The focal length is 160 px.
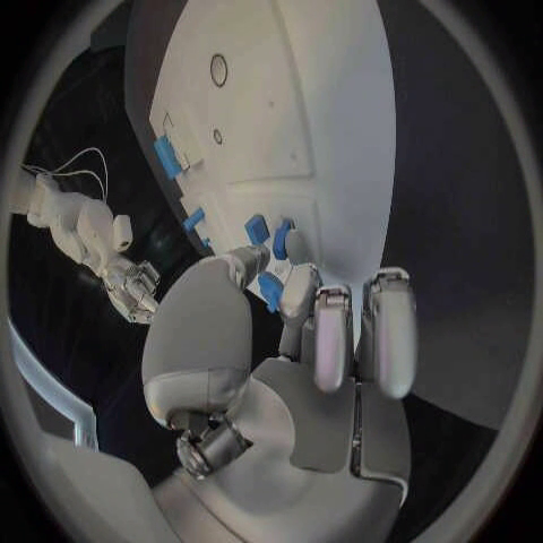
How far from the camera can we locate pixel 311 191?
10.3cm

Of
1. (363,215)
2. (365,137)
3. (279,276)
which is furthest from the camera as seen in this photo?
(279,276)

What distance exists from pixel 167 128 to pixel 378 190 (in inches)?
10.34

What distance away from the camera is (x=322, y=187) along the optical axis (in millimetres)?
95

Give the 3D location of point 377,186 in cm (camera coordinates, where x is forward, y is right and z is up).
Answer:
(7.0, 6.0, 3.9)

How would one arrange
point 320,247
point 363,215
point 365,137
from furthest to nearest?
point 320,247, point 363,215, point 365,137

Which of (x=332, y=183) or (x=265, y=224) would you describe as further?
(x=265, y=224)

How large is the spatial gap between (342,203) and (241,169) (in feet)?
0.304

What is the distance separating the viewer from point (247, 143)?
106mm

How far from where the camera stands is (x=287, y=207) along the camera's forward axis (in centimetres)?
12.5

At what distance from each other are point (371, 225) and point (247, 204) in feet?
0.404

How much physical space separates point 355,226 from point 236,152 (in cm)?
11.1

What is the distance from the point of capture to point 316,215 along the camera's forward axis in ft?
0.369

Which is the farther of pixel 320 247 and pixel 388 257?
pixel 320 247

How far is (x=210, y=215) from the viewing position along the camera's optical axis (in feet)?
0.802

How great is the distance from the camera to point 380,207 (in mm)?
76

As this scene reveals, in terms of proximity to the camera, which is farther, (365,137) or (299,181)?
(299,181)

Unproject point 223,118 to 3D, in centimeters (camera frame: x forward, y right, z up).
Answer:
(10.3, -4.2, 10.6)

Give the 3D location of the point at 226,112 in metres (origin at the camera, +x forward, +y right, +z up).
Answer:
(0.097, -0.038, 0.105)

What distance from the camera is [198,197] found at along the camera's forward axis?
0.239 meters

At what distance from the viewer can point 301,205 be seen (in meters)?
0.115

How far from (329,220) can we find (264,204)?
0.064m

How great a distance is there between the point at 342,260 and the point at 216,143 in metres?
0.150
